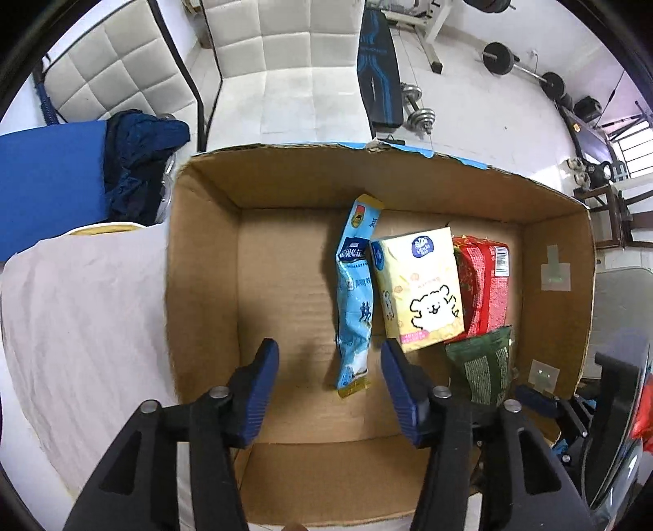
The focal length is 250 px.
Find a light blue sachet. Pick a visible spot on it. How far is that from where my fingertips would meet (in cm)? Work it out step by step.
Where the fingertips would meet: pixel (324, 342), depth ≈ 13.1 cm
Light blue sachet: pixel (354, 294), depth ≈ 17.7 cm
Forward = object depth − fingertip depth = 17.7 − 13.1 = 4.6 cm
Right of the fingertips ≈ 2.1 cm
Down from the fingertips ≈ -2.3 cm
Straight-line distance = √(forward² + right² + down²) = √(4.6² + 2.1² + (-2.3)²) = 5.6 cm
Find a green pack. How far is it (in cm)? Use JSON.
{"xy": [484, 368], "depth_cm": 17.2}
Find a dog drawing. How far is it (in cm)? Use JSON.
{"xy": [434, 311], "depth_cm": 17.4}
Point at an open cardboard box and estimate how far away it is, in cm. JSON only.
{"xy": [204, 262], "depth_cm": 14.6}
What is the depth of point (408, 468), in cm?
16.0
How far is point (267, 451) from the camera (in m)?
0.189
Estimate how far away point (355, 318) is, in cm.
17.8
